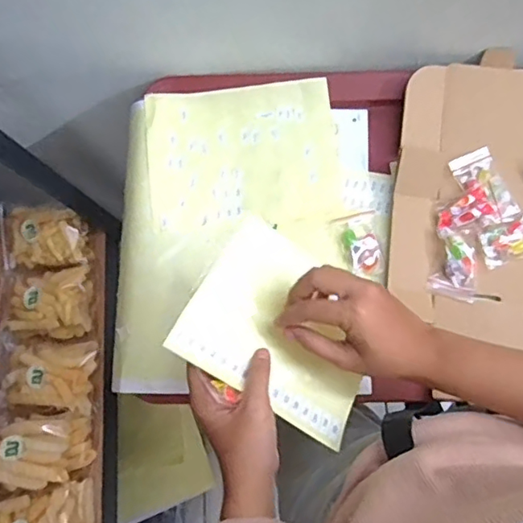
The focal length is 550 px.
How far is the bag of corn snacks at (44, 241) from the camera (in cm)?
75.2
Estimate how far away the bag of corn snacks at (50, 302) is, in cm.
73.8
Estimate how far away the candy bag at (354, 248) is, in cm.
60.2
